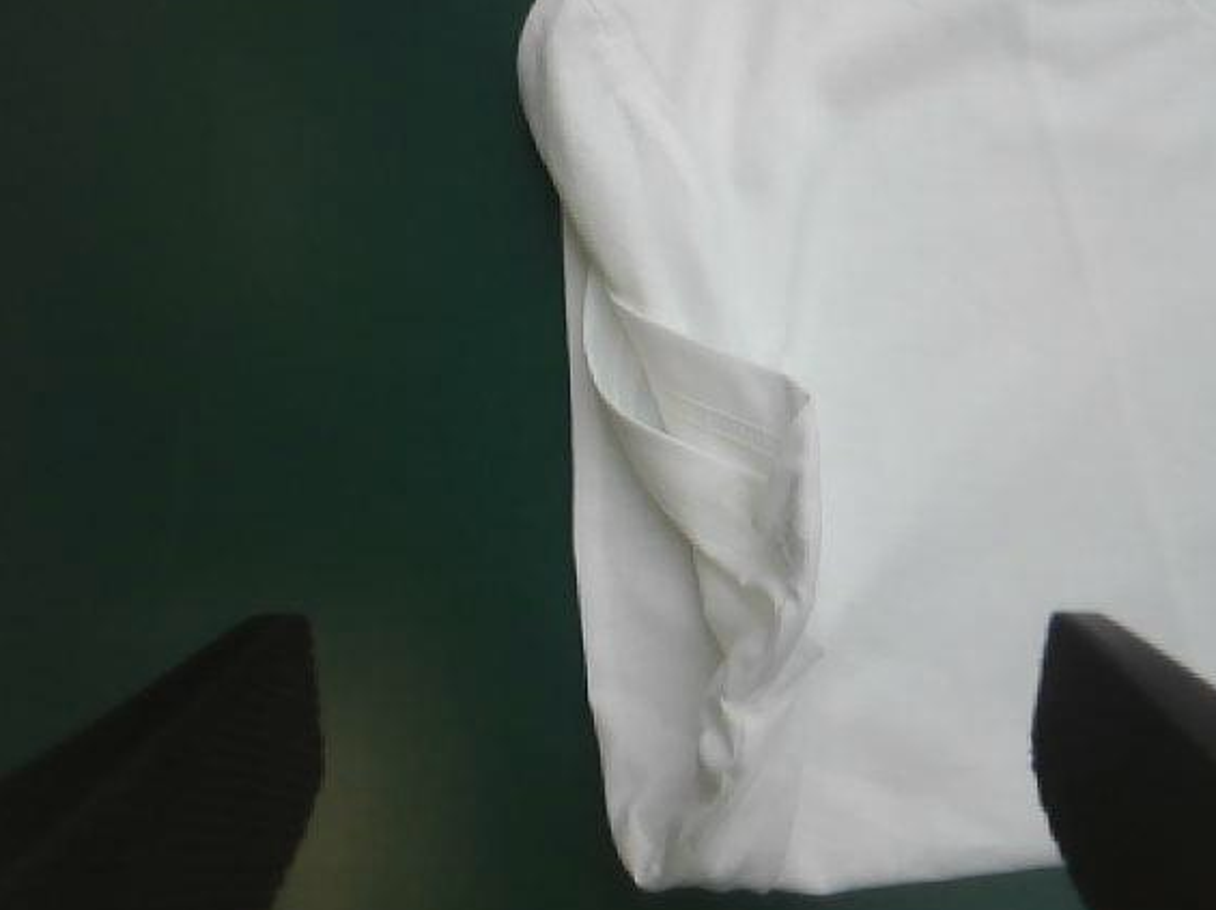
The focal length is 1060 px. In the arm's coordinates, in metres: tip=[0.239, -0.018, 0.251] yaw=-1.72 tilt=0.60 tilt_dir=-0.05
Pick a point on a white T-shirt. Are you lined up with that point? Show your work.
White T-shirt: at (971, 244)
Going straight down, the gripper lands at: (722, 672)
Gap right in the picture: about 0.077 m
Gap up in the picture: about 0.122 m
Picture right, in the arm's axes = (cos(yaw), sin(yaw)) = (cos(-1.72), sin(-1.72)) = (-0.149, -0.989)
Picture up, in the arm's axes = (-sin(yaw), cos(yaw)) = (0.989, -0.149)
Move = gap right * picture right + gap up * picture up = 0.077 * (-0.149, -0.989) + 0.122 * (0.989, -0.149) = (0.109, -0.094) m
New position = tip + move = (0.239, -0.018) + (0.109, -0.094) = (0.348, -0.112) m
Length of the move = sqrt(0.109^2 + (-0.094)^2) = 0.144 m
Lined up (within 0.02 m)? 0.144 >= 0.02, so no
